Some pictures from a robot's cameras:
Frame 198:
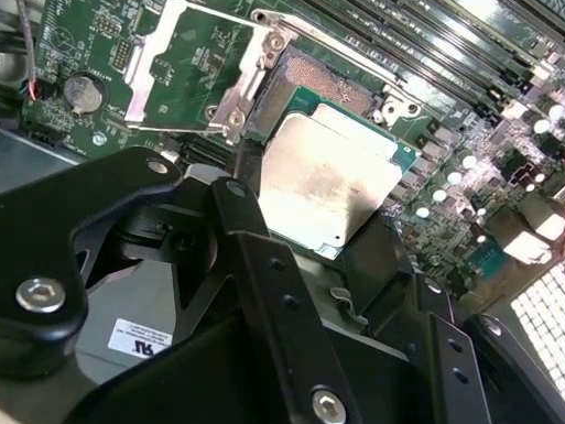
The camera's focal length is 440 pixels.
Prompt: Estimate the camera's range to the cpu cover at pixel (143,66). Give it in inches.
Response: 7.0 in

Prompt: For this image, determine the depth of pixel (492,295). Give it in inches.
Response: 11.1 in

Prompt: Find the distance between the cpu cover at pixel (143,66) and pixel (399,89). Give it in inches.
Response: 5.1 in

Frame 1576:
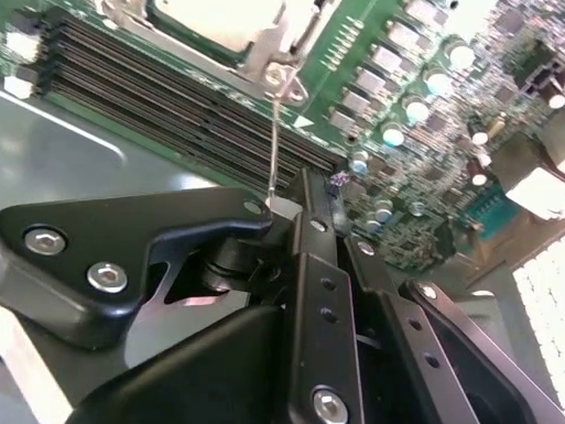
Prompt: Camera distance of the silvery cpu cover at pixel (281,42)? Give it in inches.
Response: 6.7 in

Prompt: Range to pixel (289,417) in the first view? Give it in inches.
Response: 2.3 in

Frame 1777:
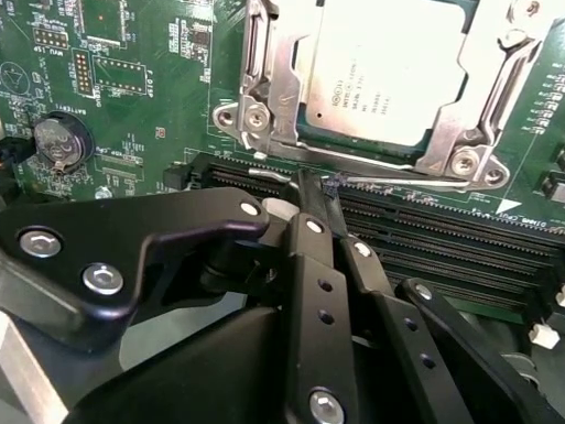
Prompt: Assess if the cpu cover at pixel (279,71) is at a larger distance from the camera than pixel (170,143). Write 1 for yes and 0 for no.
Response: 0

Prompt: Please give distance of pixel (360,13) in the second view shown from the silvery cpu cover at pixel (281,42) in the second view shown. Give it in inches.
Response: 1.2 in

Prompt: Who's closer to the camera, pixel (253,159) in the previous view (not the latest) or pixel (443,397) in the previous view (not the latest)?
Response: pixel (443,397) in the previous view (not the latest)

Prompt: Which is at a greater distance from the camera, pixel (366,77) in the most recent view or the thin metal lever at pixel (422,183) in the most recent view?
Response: the thin metal lever at pixel (422,183) in the most recent view

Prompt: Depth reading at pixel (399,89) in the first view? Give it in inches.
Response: 9.2 in

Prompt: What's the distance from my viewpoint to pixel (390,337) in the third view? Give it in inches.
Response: 3.5 in

